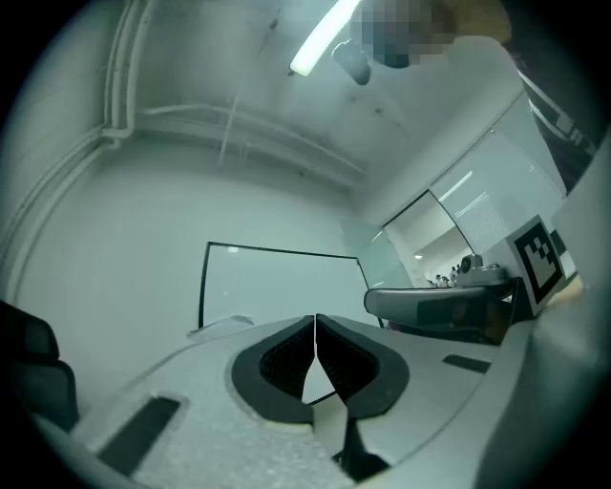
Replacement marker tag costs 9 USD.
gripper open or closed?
The gripper looks closed, with its finger tips touching.

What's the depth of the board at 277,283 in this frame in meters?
About 0.81 metres

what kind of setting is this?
indoor room, white walls

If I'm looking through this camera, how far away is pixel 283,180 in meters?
About 2.05 metres

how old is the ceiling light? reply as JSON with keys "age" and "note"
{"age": null, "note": "can't tell from the photo"}

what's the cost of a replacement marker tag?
9 USD

